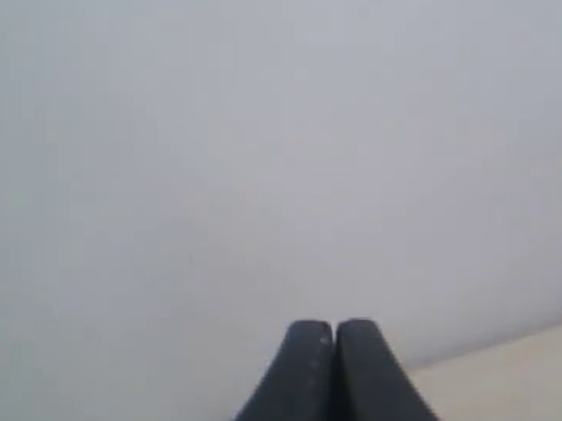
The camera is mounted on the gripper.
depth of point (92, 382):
76.0 centimetres
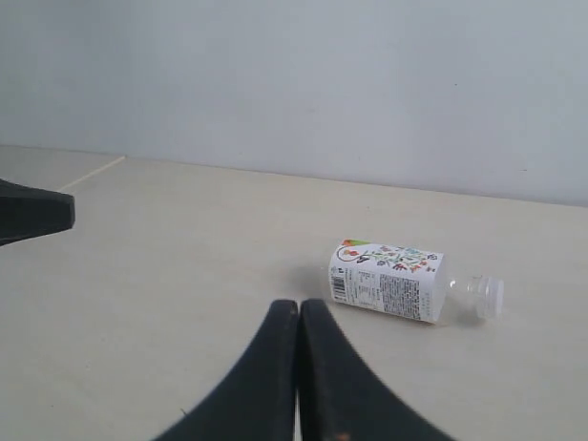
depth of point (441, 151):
69.9 centimetres
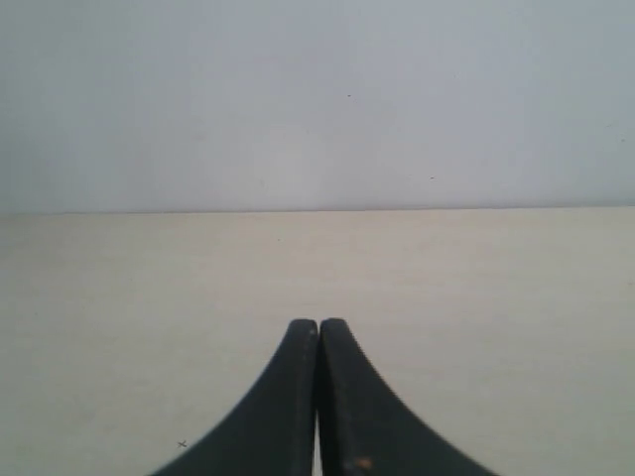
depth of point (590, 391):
38.8 centimetres
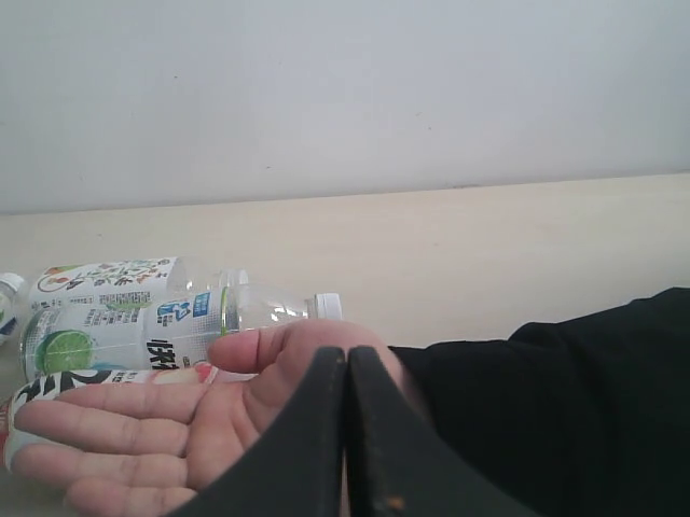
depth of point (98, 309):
39.5 centimetres
